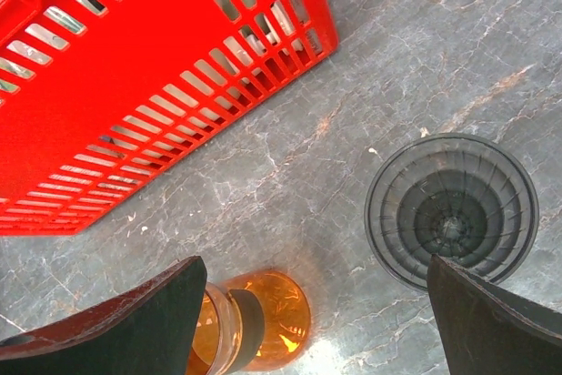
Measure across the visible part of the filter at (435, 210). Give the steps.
True size ≈ 10.4 cm
Opposite edges: (364, 218), (536, 201)
Apparent size = √((536 − 364)² + (218 − 201)²) = 173 px
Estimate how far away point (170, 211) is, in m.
0.43
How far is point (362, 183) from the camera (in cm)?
35.6
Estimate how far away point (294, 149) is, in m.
0.39
